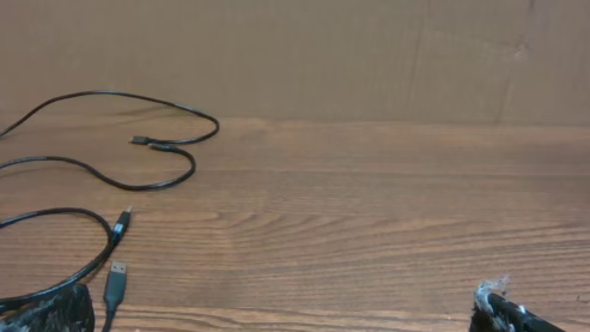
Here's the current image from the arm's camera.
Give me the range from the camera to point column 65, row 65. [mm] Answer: 595 millimeters
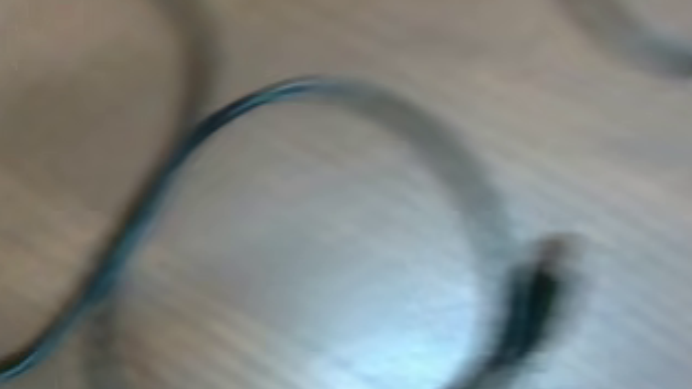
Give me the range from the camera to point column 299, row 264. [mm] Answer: 245 millimeters
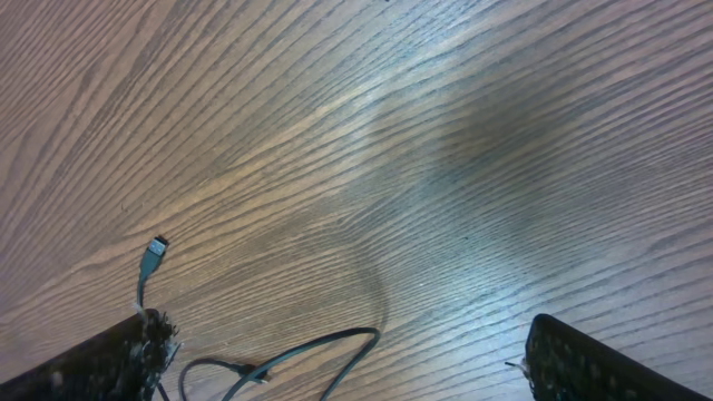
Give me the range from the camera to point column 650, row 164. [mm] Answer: 197 millimeters
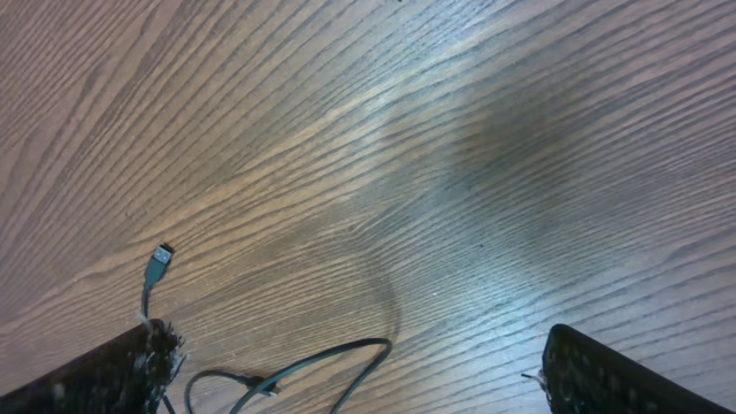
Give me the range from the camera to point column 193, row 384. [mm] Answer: 363 millimeters
